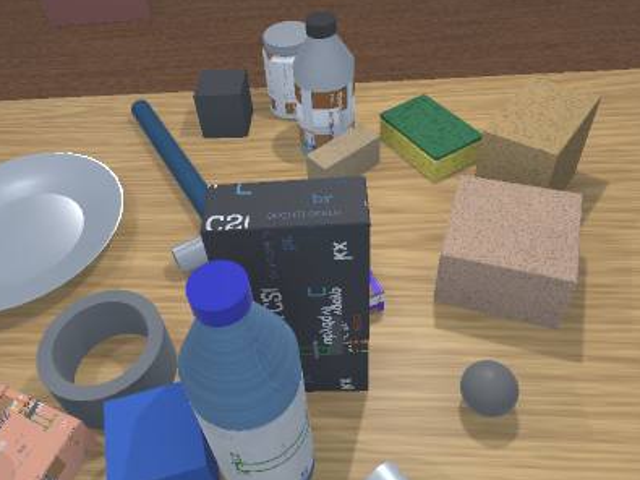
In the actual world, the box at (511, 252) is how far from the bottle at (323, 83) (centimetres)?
around 24.1 centimeters
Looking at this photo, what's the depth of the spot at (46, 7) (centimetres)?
around 246.4 centimeters
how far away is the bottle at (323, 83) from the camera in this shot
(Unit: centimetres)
around 56.3 centimeters
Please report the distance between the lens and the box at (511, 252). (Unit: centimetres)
around 45.8 centimeters
